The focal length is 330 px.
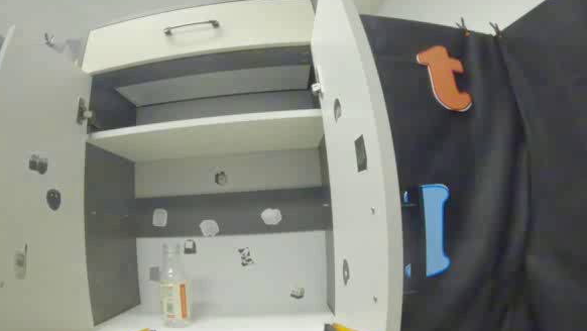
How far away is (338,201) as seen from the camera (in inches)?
19.19

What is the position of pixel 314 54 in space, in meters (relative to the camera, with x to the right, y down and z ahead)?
(0.047, -0.244, 0.599)

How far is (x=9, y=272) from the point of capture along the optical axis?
0.904 feet

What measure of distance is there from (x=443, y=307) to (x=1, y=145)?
1.184 meters

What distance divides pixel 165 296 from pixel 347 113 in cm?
52.8

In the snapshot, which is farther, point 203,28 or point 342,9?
point 203,28

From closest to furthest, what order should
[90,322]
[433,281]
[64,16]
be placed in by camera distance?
[90,322] < [433,281] < [64,16]

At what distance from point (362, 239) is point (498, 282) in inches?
36.17

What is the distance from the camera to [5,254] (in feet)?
0.907

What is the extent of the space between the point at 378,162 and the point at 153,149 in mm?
573

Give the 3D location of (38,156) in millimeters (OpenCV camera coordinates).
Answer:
(-383, -27, 382)

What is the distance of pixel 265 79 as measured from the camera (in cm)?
77.5

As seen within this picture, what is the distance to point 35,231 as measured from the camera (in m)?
0.355

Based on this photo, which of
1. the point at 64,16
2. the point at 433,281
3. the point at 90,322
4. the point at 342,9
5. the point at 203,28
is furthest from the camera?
the point at 64,16

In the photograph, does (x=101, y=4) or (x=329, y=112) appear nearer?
(x=329, y=112)

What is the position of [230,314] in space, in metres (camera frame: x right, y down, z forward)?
(-0.145, 0.417, 0.710)

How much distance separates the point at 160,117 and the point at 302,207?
480 mm

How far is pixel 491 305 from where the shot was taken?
0.883 metres

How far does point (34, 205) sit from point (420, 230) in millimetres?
959

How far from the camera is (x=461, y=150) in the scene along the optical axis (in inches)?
38.65

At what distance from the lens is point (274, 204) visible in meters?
0.816

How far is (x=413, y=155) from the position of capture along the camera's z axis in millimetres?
959

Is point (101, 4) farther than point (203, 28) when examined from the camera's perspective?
Yes
